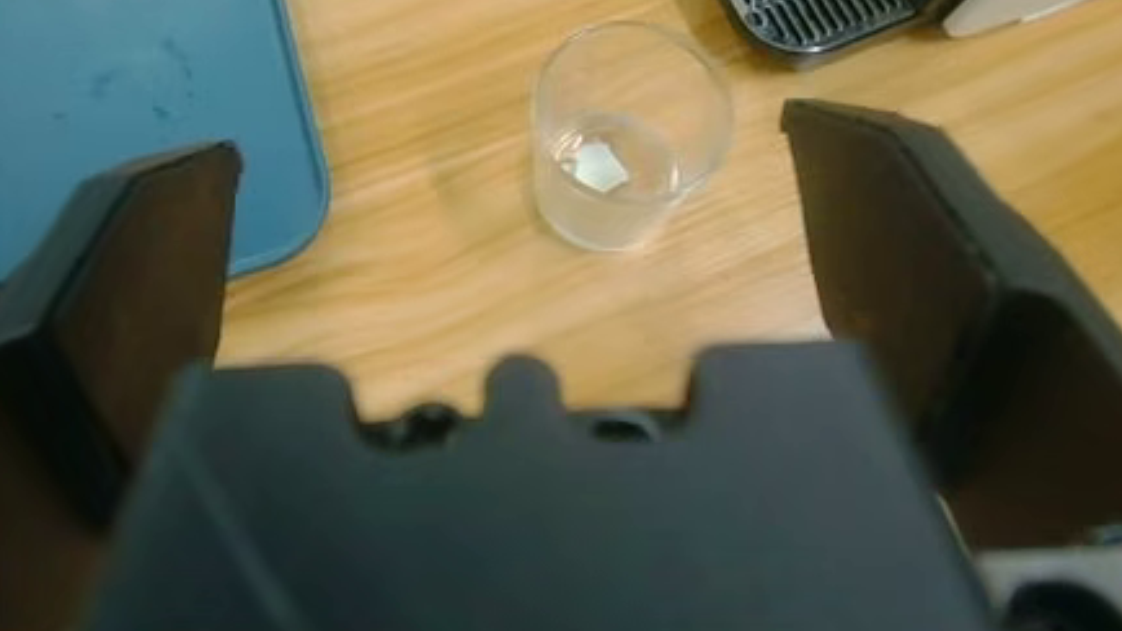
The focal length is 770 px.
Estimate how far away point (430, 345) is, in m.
0.328
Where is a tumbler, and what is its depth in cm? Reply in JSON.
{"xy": [624, 138], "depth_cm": 35.3}
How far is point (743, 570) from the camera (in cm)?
4.5
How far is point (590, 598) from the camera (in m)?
0.044
